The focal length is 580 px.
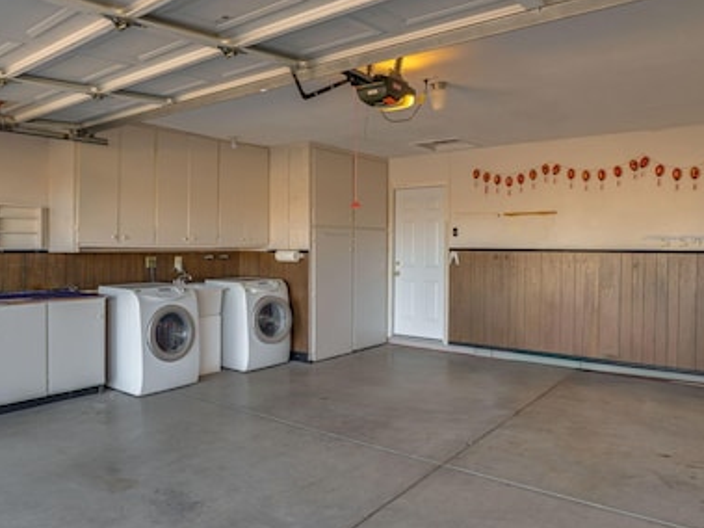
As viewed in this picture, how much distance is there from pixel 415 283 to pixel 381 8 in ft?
16.3

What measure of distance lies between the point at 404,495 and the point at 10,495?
2.03 meters

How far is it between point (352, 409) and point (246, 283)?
6.47ft

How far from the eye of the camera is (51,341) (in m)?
4.42

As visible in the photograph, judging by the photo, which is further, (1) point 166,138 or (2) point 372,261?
(2) point 372,261

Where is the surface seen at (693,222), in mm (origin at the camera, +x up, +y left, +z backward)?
(401, -3209, -5625)

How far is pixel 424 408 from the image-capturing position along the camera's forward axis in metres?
4.65

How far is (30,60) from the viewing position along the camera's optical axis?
10.0 ft

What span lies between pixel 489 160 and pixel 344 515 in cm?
482

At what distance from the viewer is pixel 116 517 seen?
271 centimetres

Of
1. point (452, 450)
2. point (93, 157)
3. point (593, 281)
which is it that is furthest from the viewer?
point (593, 281)

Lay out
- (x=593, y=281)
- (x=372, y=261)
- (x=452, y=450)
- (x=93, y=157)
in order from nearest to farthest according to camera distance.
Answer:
(x=452, y=450) < (x=93, y=157) < (x=593, y=281) < (x=372, y=261)

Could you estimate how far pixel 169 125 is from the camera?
17.5ft

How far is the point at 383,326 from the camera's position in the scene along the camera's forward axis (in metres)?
7.42

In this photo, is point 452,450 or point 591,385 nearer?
point 452,450

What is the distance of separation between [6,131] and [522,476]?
4.63 m

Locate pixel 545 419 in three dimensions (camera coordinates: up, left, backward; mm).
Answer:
(-1153, -1431, -4430)

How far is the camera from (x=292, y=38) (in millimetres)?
2939

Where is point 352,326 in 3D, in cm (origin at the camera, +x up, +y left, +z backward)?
(-73, 1, -684)

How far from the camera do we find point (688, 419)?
177 inches

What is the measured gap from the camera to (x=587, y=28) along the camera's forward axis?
2.95 m

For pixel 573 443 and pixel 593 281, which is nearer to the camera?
pixel 573 443

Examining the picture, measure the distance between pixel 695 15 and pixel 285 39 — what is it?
1.99m
